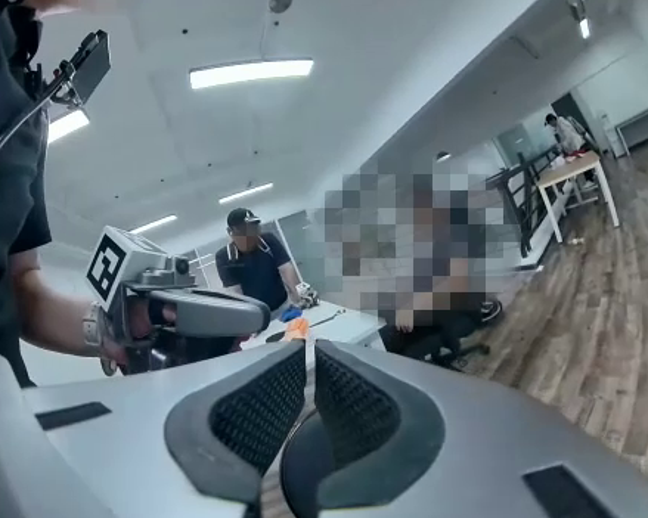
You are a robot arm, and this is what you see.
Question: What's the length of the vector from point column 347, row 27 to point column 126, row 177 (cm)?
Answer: Roughly 431.0 cm.

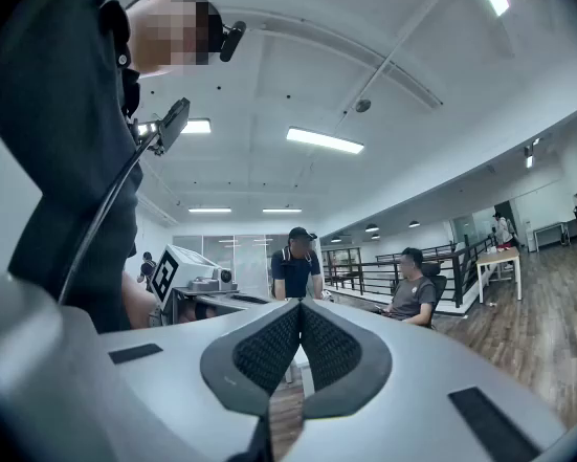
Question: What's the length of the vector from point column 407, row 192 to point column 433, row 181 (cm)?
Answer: Roughly 55.1 cm.

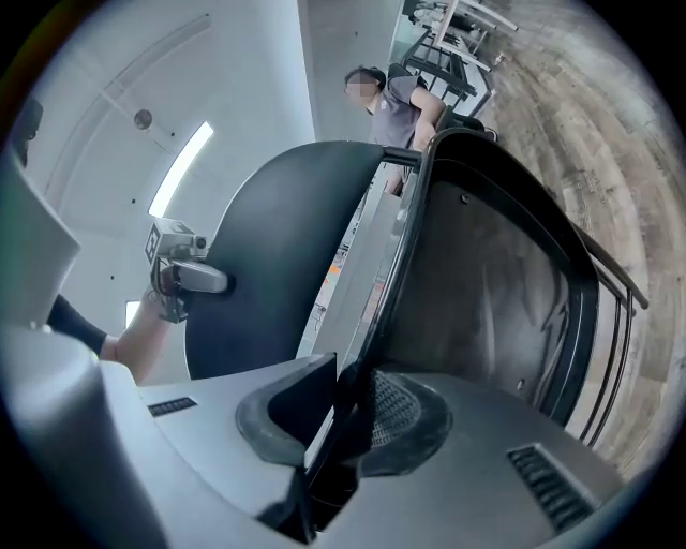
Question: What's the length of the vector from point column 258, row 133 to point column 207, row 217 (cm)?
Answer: Roughly 203.3 cm.

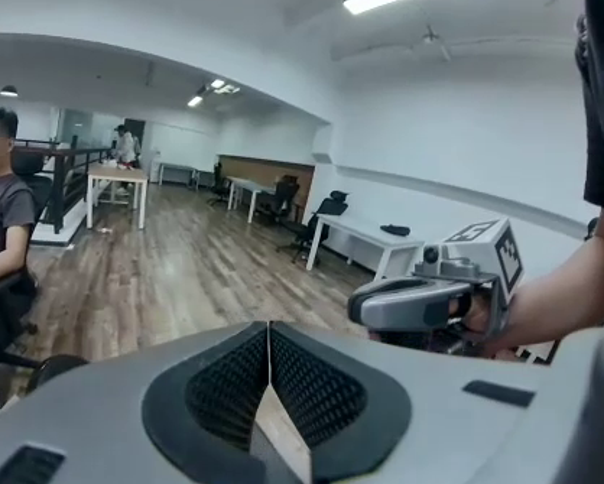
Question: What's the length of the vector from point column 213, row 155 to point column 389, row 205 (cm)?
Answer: Roughly 511.0 cm.

